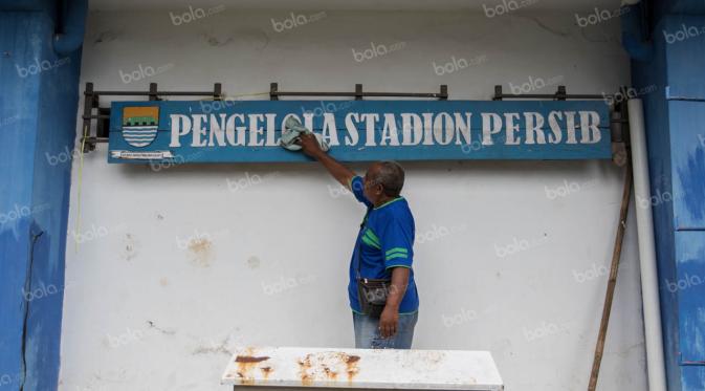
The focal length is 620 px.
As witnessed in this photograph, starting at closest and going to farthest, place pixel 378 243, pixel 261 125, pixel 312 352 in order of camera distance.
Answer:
pixel 312 352 < pixel 378 243 < pixel 261 125

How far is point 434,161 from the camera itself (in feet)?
11.3

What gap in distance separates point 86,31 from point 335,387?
270 centimetres

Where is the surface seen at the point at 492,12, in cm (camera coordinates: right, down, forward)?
(80, -105, 355)

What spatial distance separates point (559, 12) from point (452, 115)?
0.93m

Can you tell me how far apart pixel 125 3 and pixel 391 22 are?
150 centimetres

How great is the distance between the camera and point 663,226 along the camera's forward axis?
316 centimetres

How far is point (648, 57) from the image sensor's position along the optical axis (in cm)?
326

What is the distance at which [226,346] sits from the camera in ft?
11.0

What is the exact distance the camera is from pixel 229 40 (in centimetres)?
355

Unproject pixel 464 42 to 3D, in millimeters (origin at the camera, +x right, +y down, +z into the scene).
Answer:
(638, -871, 3547)

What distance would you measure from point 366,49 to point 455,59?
20.0 inches

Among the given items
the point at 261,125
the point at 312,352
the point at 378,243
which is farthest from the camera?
the point at 261,125

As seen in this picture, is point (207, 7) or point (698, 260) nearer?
point (698, 260)

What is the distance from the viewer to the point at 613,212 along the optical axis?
342cm

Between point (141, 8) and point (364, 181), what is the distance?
169cm

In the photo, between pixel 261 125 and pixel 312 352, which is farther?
pixel 261 125

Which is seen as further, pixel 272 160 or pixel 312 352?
pixel 272 160

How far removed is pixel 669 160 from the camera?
307 cm

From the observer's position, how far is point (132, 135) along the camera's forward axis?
10.9 ft

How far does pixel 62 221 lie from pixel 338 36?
183 centimetres

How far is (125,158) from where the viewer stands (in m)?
3.30

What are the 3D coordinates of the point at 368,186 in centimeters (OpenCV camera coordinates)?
(7, -4, 288)
